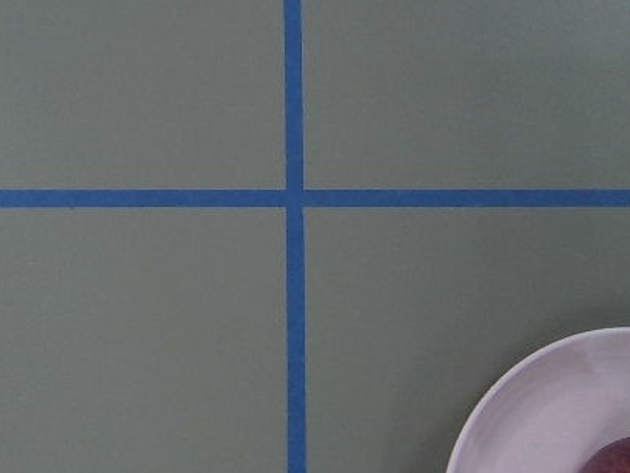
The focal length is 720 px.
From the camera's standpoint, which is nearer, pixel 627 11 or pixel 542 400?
pixel 542 400

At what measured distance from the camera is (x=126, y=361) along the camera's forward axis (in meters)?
0.38

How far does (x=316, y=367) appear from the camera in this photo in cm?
39.0

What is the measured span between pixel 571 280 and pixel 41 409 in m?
0.30

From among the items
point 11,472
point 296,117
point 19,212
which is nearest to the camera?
point 11,472

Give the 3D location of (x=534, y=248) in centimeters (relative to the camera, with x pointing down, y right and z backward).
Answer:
(0.7, 12.1, -41.5)

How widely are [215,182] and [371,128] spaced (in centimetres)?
9.3

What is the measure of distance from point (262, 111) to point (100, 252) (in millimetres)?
120

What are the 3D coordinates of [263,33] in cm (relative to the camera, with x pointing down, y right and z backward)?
(-11.6, -3.0, -41.9)

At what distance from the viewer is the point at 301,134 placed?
411mm

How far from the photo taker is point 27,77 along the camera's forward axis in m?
0.40

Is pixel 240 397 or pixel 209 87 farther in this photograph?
pixel 209 87

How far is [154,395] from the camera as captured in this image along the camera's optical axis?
1.236 ft

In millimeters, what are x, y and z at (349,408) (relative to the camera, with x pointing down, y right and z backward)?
(93, 18, -388)

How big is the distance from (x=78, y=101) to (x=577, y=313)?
11.87 inches

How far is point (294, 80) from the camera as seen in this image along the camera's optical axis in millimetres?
416

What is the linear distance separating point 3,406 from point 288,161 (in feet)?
0.67

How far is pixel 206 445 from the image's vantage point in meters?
0.38

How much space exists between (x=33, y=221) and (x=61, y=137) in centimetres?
5.0

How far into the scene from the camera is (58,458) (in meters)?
0.37

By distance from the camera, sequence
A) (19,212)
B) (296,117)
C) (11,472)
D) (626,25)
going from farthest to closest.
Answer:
(626,25) > (296,117) > (19,212) > (11,472)

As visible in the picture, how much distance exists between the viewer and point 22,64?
0.40 m

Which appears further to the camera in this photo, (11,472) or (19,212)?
(19,212)
